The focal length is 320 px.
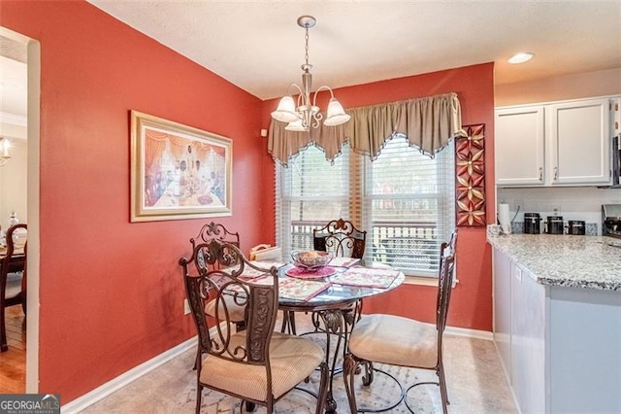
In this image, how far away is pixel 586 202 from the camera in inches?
121

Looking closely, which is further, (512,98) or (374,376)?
(512,98)

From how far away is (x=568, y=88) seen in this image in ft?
10.4

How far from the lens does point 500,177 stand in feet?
9.89

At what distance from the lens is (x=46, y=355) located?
178 centimetres

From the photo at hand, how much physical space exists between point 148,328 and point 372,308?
2076 mm

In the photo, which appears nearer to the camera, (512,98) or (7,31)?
(7,31)

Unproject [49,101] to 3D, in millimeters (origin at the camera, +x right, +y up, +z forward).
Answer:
(-1491, 600, 1803)

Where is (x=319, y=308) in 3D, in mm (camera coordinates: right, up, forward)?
(46, -501, 1562)

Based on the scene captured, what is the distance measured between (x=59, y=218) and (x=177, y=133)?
1.09 metres

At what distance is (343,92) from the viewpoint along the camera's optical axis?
3.47 m

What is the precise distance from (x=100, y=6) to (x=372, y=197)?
2710 mm

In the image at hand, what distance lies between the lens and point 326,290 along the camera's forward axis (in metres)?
1.75

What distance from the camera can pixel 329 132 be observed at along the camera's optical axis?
11.3 feet

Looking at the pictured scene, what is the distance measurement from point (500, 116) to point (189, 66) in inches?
114

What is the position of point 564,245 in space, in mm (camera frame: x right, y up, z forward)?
(1845, -279, 2299)

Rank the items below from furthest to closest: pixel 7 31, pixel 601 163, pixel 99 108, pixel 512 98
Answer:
pixel 512 98 > pixel 601 163 > pixel 99 108 > pixel 7 31

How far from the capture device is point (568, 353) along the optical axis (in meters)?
1.27

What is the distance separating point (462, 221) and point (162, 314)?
274 cm

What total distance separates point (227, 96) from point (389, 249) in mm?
2330

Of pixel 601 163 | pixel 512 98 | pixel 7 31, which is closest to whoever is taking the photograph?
pixel 7 31

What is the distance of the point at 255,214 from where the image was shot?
377 cm

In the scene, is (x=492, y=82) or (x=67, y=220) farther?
(x=492, y=82)
